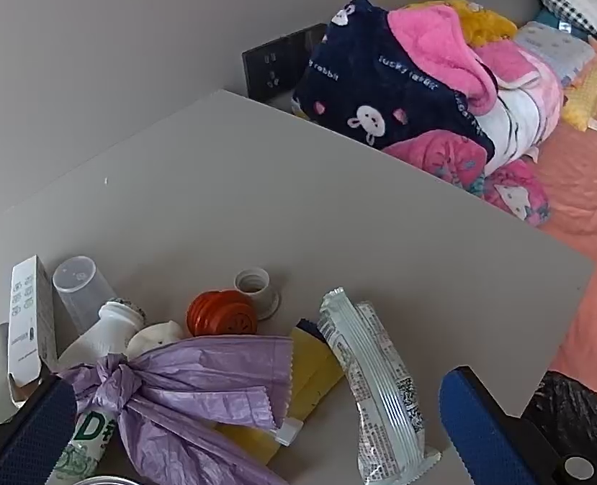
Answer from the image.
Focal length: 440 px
(1) Estimate how far from the lens the spot at (544, 476) is. I need it in centimetres.
Solution: 6.4 centimetres
(2) Which one is closer up, the spot at (202, 45) or the spot at (547, 169)?
Solution: the spot at (202, 45)
(3) Assess if the spot at (54, 234) is at a larger distance from the camera than the spot at (593, 314).
Solution: no
(4) How far apart, point to point, are the spot at (593, 314) and the spot at (54, 234)? I need it in centimetres.
Solution: 80.1 centimetres
(5) If you measured from the camera, how much farther would the spot at (389, 36) be than the spot at (11, 386)? I need it in centimetres.
Solution: 32.6 centimetres
